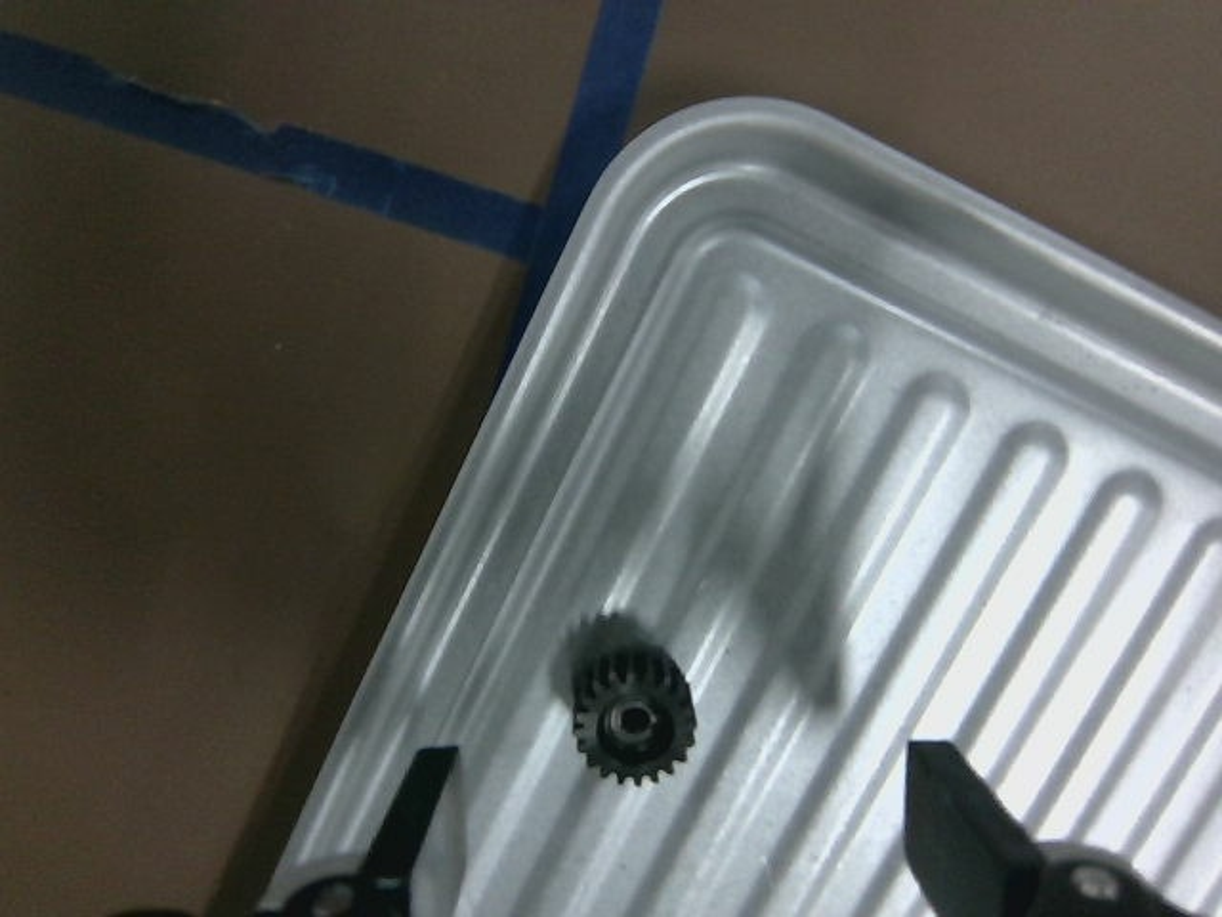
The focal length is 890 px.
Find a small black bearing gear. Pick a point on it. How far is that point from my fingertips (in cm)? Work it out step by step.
Where the fingertips would meet: pixel (680, 778), depth ≈ 16.0 cm
Small black bearing gear: pixel (634, 715), depth ≈ 16.3 cm
Forward = object depth - fingertip depth = 16.3 - 16.0 = 0.3 cm
Right of the fingertips ≈ -0.8 cm
Down from the fingertips ≈ -1.0 cm
Total distance = sqrt(forward^2 + right^2 + down^2) = sqrt(0.3^2 + (-0.8)^2 + (-1.0)^2) = 1.3 cm
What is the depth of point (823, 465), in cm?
16.1
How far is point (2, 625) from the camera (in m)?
0.165
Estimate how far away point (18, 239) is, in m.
0.155
